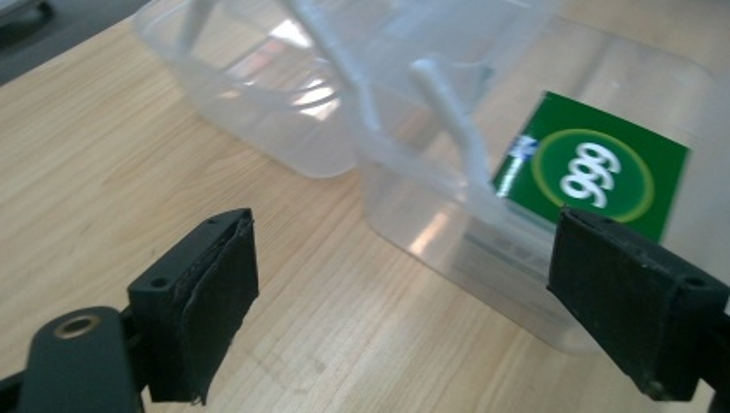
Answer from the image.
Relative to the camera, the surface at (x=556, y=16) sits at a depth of 0.368 meters.
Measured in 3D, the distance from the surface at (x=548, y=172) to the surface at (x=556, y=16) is 0.272 meters.
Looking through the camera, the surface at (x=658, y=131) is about 0.287 meters away.
